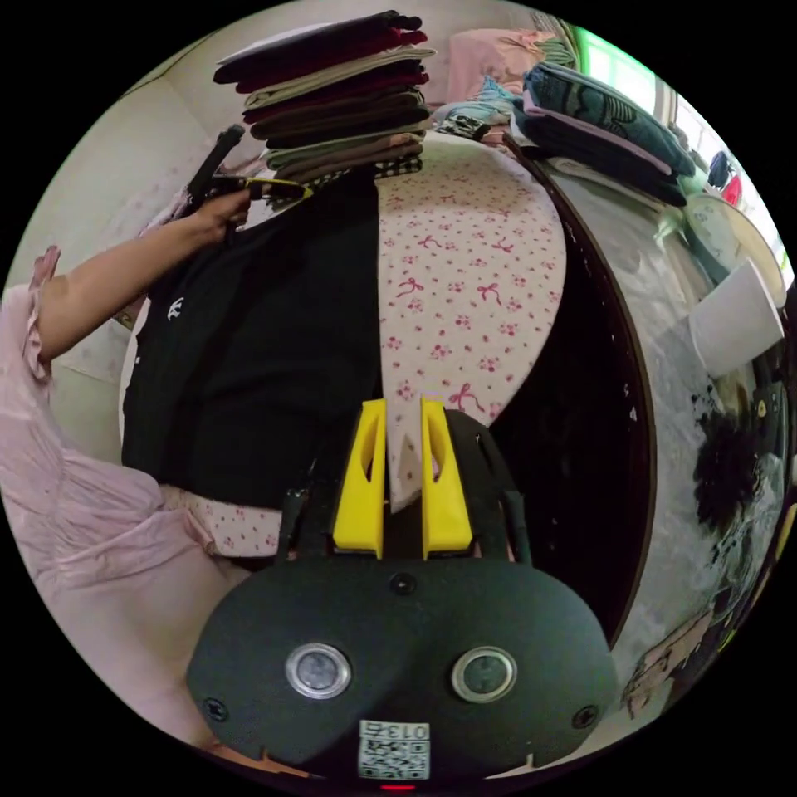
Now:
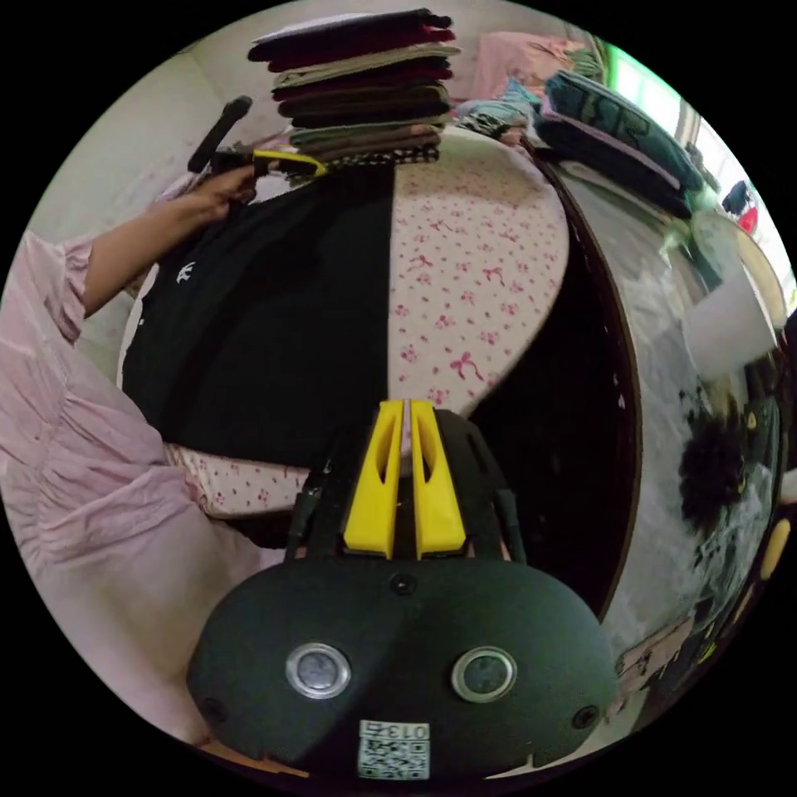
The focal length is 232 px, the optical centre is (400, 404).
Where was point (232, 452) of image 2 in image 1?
[235, 497]
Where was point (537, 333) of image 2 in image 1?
[540, 354]
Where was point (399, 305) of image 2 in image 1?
[391, 336]
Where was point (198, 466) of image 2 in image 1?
[204, 511]
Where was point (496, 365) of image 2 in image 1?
[498, 394]
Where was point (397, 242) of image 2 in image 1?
[384, 265]
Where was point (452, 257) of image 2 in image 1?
[444, 277]
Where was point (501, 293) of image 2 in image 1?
[498, 313]
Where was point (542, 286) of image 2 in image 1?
[542, 300]
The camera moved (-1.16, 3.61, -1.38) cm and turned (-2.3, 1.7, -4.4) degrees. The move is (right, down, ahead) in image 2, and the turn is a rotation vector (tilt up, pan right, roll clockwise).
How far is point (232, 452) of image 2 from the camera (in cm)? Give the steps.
In image 1: (235, 497)
Lens distortion: too large to triangulate
Estimated depth ≈ 29.3 cm
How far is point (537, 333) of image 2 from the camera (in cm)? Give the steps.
In image 1: (540, 354)
Lens distortion: too large to triangulate
Estimated depth ≈ 27.8 cm
